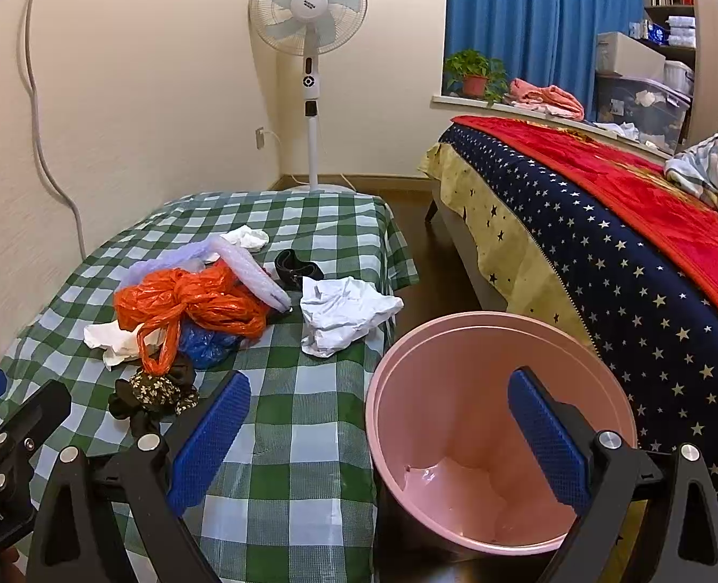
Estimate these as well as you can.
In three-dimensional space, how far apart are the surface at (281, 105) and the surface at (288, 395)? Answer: approx. 1.527 m
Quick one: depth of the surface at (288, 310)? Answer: approx. 0.316 m
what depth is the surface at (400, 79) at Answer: approx. 1.296 m
